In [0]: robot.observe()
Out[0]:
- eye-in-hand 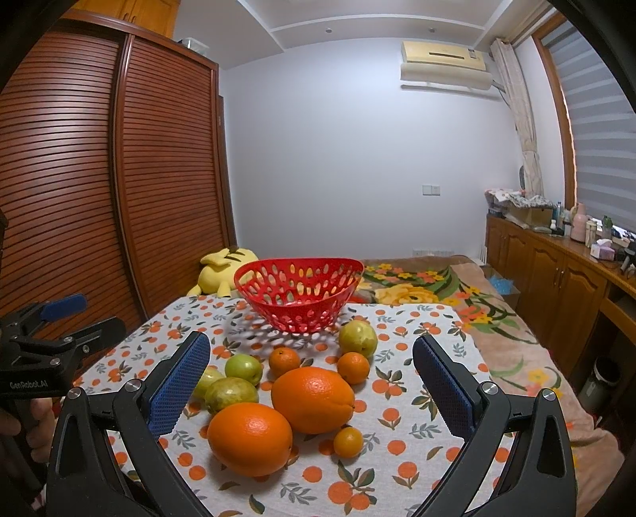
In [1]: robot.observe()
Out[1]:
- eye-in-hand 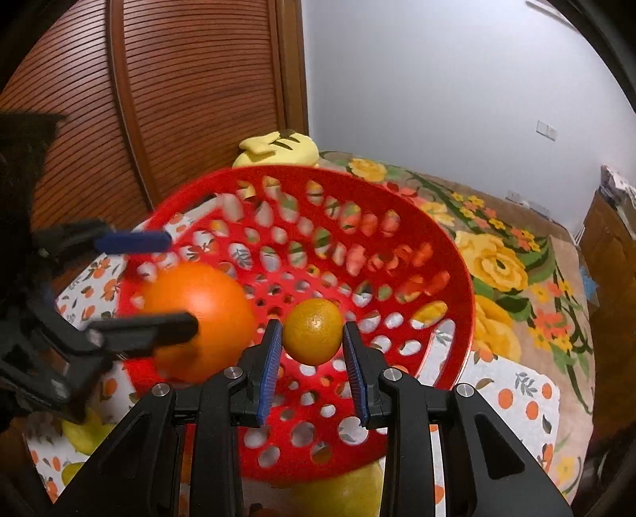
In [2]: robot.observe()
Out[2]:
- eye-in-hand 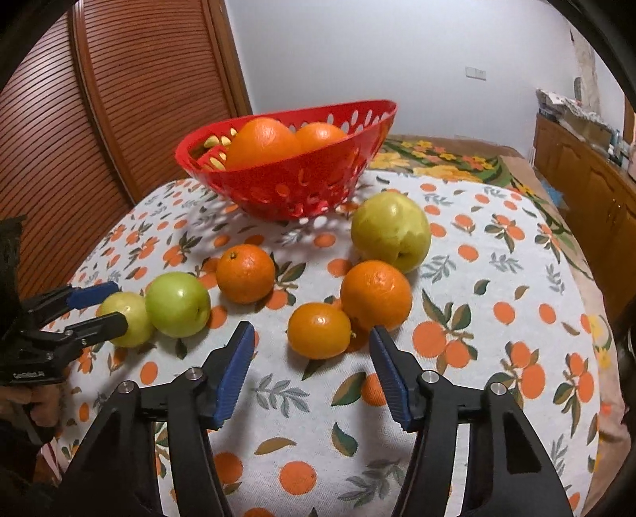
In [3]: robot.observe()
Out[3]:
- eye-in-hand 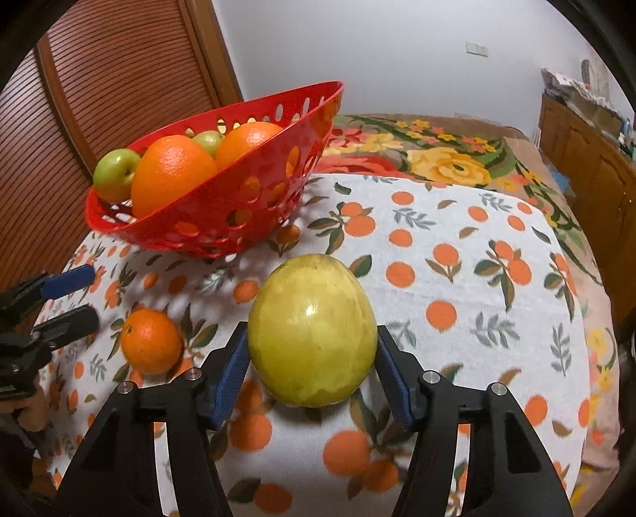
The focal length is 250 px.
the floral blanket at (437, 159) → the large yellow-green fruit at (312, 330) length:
88.5 centimeters
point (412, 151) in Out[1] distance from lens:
168.7 centimeters
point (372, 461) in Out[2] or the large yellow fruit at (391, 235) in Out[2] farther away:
the large yellow fruit at (391, 235) in Out[2]
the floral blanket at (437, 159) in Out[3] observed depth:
73.6 centimeters
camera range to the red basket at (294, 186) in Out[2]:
18.9 centimeters
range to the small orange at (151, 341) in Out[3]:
12.3 centimeters
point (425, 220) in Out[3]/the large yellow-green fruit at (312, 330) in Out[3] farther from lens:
point (425, 220) in Out[3]
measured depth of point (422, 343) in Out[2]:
14.4 centimeters
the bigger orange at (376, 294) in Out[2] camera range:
13.1 centimeters
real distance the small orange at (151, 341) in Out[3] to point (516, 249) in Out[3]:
27.8 centimeters
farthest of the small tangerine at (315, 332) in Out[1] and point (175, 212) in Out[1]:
point (175, 212) in Out[1]
